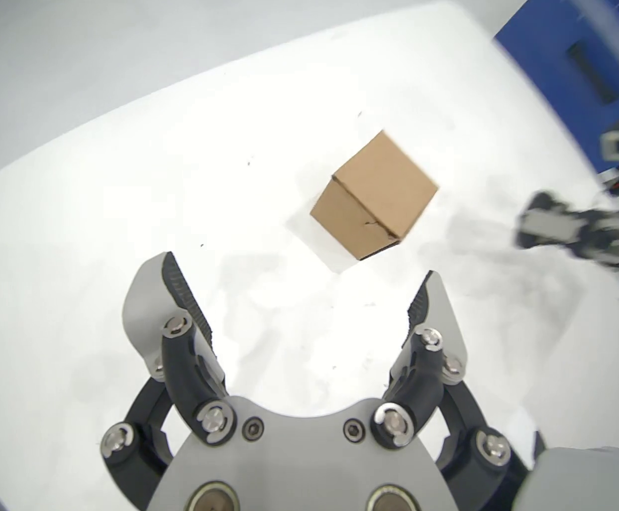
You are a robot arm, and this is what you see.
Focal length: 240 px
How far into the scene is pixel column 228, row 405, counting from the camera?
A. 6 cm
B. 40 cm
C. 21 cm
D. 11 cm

A.

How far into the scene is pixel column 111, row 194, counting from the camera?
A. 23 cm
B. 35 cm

A.

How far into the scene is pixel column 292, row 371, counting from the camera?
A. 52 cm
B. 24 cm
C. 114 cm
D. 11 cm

B.

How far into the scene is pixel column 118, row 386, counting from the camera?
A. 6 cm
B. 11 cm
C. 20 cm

C.

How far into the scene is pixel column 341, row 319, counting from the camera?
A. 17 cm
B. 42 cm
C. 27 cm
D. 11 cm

C.

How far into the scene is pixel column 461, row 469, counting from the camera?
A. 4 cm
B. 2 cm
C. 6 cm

C.

